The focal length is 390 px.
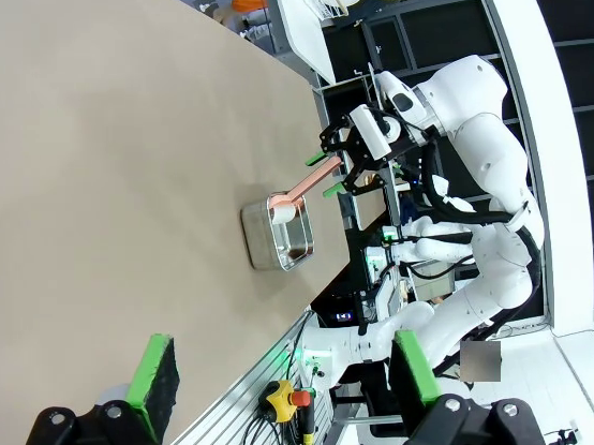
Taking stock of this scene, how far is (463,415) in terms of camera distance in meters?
0.093

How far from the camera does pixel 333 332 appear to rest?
3.584 ft

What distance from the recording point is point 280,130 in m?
0.862

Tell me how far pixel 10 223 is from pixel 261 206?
1.270 feet

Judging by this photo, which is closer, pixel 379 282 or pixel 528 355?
pixel 379 282

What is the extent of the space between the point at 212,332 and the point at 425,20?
191.41 inches

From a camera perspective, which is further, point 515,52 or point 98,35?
point 515,52

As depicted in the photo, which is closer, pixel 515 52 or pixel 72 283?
pixel 72 283

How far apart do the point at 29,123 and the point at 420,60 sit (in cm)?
479.4

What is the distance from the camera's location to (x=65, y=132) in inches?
12.56

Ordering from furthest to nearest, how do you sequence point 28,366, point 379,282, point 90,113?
point 379,282, point 90,113, point 28,366

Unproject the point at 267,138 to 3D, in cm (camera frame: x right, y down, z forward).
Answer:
(-6.0, -17.2, 78.9)

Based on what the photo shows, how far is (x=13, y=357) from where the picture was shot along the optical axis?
228 mm

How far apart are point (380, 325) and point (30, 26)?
40.78 inches

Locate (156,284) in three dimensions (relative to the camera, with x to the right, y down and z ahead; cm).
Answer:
(-15.4, 6.8, 40.4)

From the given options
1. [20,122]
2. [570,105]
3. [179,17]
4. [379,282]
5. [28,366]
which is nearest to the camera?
[28,366]

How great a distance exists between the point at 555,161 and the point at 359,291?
3453 millimetres

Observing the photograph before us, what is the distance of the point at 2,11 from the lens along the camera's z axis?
246 mm

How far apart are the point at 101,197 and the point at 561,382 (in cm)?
416.3

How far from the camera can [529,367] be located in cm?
352.0

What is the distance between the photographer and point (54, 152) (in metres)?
0.303

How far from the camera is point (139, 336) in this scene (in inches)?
14.36

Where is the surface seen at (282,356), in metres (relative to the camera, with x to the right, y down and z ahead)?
(-0.036, 0.354, 0.990)
